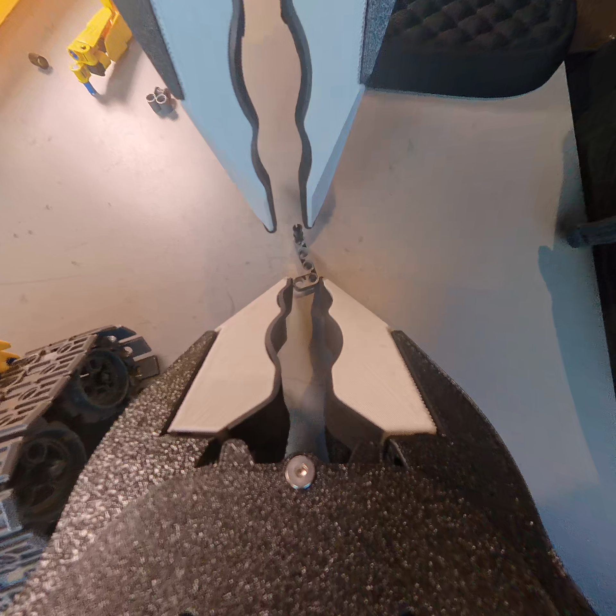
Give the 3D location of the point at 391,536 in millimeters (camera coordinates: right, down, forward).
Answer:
(14, 39, 44)

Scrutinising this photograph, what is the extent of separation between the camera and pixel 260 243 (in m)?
0.17

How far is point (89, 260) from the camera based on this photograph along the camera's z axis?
0.17 meters

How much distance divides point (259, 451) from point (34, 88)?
306 millimetres

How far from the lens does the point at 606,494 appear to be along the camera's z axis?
0.428 ft

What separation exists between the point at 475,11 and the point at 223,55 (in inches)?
7.33

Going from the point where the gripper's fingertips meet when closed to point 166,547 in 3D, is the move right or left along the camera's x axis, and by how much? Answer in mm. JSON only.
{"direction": "left", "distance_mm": 23}

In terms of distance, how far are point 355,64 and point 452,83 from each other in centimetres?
12.7

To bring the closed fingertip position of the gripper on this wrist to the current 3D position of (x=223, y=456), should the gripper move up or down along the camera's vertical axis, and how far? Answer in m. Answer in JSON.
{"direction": "down", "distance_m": 0.048}

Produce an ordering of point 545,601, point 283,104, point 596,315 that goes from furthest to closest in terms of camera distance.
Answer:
point 283,104, point 596,315, point 545,601

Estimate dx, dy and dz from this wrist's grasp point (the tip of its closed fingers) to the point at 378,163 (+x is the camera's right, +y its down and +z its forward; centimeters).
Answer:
(4.6, -8.1, 1.8)

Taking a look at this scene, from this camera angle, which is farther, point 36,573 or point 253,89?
point 253,89

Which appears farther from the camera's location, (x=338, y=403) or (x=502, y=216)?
(x=502, y=216)

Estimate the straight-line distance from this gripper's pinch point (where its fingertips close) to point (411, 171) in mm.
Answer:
102

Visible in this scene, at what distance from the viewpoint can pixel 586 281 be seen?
0.493 feet

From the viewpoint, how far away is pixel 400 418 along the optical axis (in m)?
0.07

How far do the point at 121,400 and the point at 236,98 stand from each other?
0.15 metres

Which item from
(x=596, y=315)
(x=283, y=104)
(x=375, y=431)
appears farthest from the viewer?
(x=283, y=104)

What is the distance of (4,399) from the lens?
0.10m

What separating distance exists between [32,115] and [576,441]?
0.41 m

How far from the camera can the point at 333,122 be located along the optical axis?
0.10m

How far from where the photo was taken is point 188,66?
0.09 m

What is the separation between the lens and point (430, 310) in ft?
0.50

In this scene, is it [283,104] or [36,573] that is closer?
[36,573]

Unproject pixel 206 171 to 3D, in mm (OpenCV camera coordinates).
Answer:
(-69, -93, 176)

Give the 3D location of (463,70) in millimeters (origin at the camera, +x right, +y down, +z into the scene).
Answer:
(99, -151, 165)

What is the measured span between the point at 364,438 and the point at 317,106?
0.12 meters
